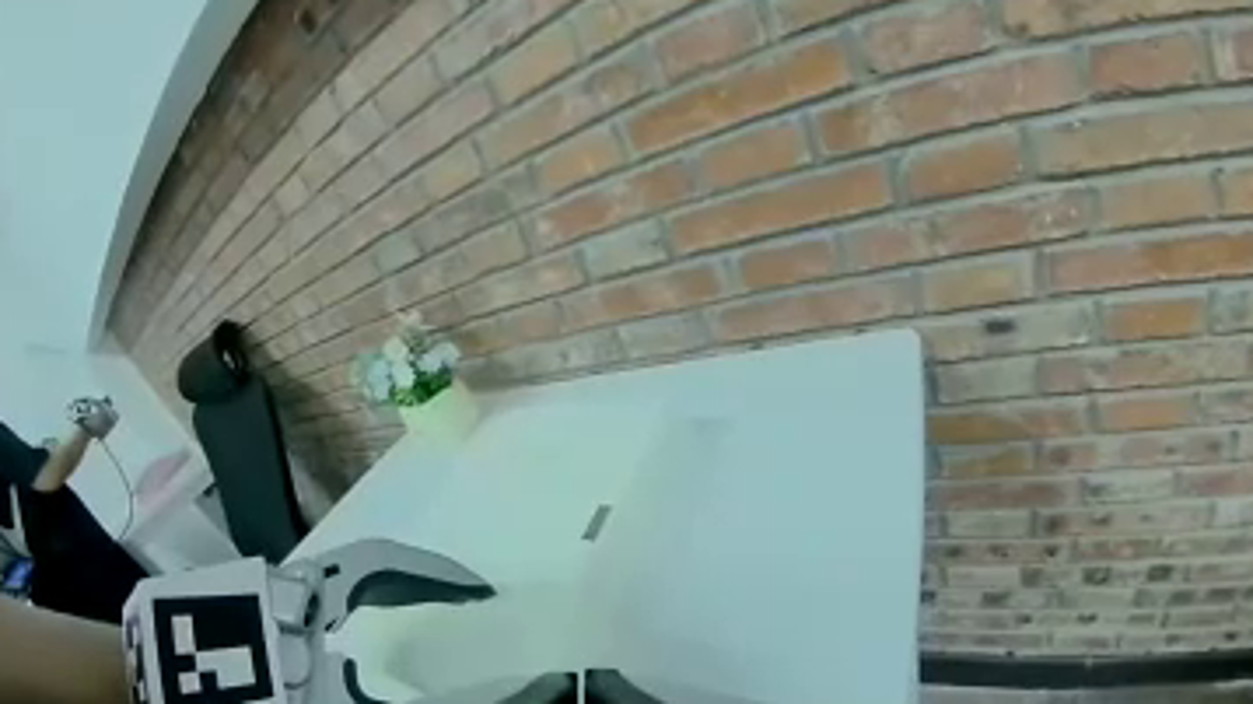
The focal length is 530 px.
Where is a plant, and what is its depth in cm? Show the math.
Location: (411, 369)
Endpoints: (368, 401), (443, 338)
Size in pixels = sqrt((443 - 368)**2 + (401 - 338)**2) = 98 px
True size ~ 14.5 cm
Depth = focal length * true size / size in pixels = 530 * 14.5 / 98 = 78.4 cm
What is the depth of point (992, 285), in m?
0.440
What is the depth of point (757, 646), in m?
0.321
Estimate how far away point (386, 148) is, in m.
0.680
